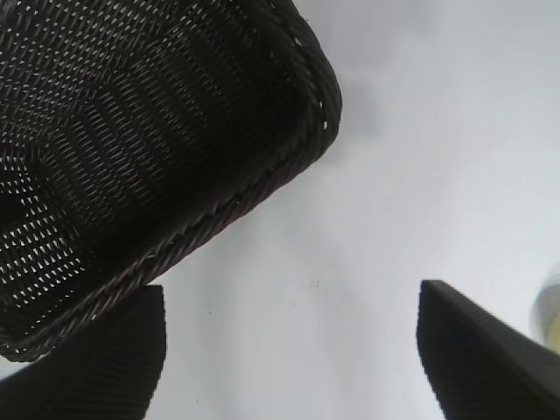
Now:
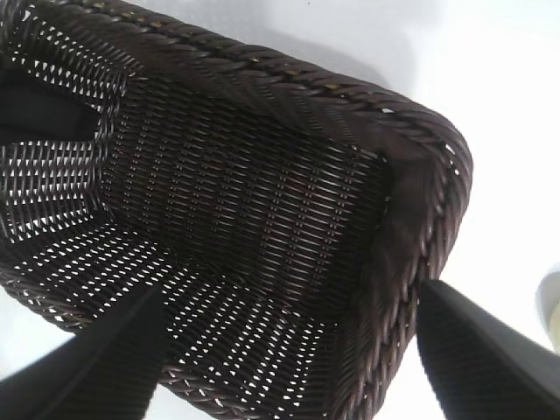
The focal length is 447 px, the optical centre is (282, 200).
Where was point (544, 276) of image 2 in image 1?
[541, 289]
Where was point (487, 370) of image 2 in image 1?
on the gripper
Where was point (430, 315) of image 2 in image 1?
on the gripper
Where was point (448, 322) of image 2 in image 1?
on the gripper
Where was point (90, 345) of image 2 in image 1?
on the gripper
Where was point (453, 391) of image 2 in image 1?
on the gripper
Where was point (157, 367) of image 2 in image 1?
on the gripper
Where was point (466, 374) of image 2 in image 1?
on the gripper
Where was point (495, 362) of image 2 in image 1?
on the gripper
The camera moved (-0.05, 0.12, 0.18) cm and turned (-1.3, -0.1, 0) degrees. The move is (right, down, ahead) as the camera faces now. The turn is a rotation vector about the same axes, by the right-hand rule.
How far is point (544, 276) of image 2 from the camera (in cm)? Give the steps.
Same point in image 1: (541, 289)
Lens distortion: small
Without the rotation = (541, 289) rotated by (1.3, 0.1, 0) degrees = (541, 279)
Parallax in x = 541 - 544 = -3 px, too small to triangulate
Estimated depth ≈ 29.2 cm
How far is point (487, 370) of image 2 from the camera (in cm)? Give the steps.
Same point in image 1: it moves with the camera, so can't triangulate
Estimated depth ≈ 8.6 cm
